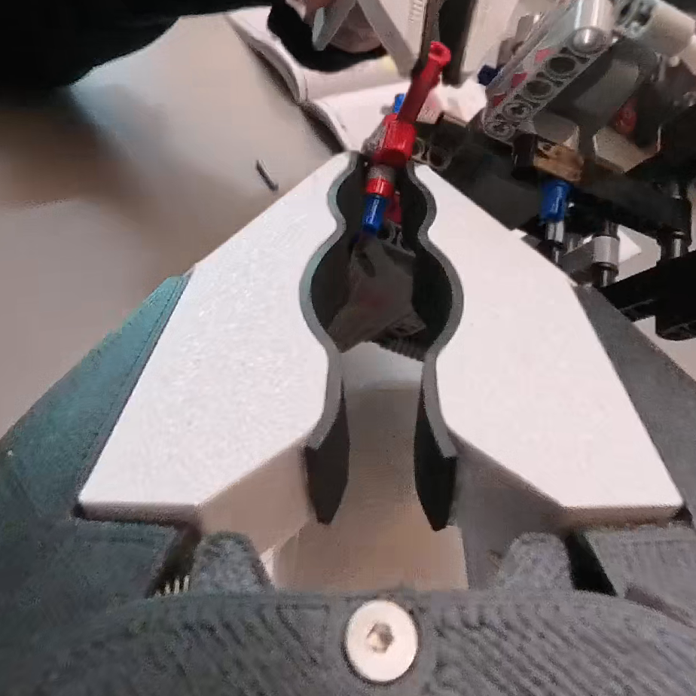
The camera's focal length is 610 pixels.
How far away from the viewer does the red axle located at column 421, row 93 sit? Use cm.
Roughly 12.4 centimetres
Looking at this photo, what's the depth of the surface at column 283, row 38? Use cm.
Roughly 23.8 centimetres
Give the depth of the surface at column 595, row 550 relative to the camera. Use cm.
Roughly 6.5 centimetres
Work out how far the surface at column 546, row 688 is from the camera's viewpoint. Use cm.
Roughly 5.3 centimetres
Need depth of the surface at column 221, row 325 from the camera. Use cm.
Roughly 8.8 centimetres
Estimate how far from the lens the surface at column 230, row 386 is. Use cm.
Roughly 8.0 centimetres
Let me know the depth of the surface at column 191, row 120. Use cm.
Roughly 35.2 centimetres
